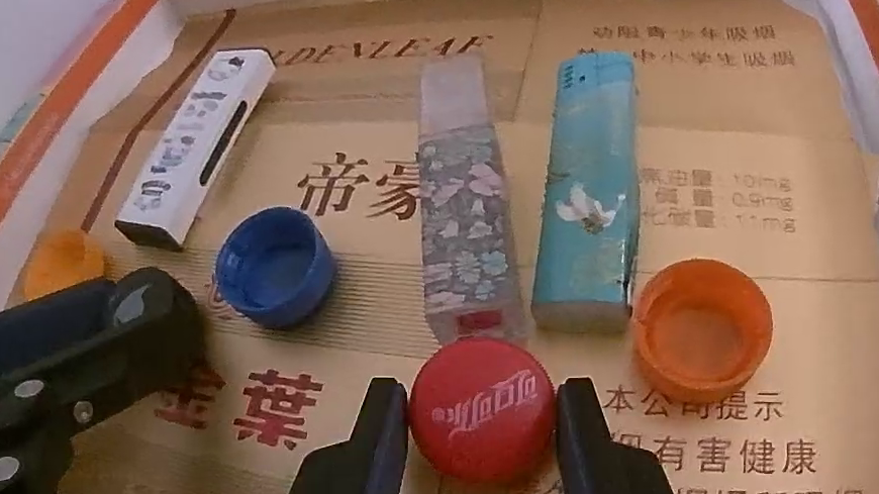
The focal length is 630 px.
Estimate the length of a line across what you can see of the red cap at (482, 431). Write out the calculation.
Physical size ≈ 3.1 cm
Edge pixels: (482, 337), (482, 490)
Size in pixels = 490 − 337 = 153 px
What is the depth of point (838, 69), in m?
0.173
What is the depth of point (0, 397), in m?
0.094
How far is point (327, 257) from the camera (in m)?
0.154
